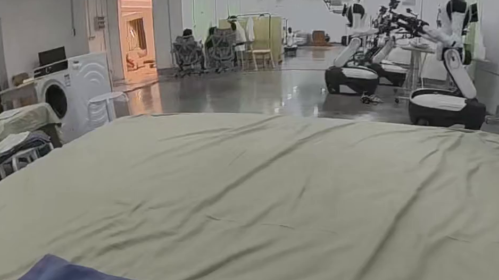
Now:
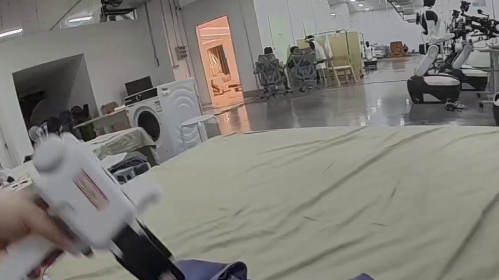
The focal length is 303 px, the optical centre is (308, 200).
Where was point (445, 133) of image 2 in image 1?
[360, 128]
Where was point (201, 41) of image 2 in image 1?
[121, 12]
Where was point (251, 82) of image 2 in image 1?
[167, 59]
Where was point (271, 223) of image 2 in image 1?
[171, 221]
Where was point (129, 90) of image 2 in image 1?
[41, 61]
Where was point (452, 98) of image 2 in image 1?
[369, 91]
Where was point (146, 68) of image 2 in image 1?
[61, 37]
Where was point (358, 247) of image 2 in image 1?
[263, 253]
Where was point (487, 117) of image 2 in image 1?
[401, 113]
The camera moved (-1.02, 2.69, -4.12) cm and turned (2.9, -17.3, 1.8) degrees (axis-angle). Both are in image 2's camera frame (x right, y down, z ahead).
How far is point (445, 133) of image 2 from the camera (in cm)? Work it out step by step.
Match in image 1: (360, 128)
Lens distortion: too large to triangulate
Estimated depth ≈ 103.0 cm
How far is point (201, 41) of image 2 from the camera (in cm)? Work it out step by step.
Match in image 1: (121, 12)
Lens distortion: too large to triangulate
Estimated depth ≈ 739.2 cm
